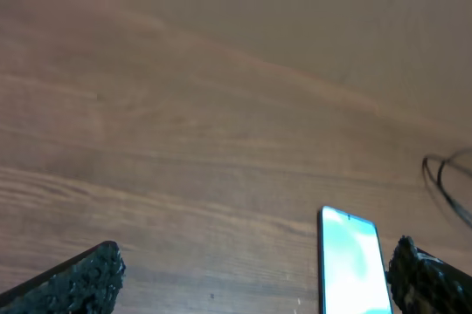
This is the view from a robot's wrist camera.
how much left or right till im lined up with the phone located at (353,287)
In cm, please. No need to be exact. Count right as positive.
9
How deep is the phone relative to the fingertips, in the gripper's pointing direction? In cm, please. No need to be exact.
12
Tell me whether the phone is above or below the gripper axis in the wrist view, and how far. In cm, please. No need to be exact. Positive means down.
16
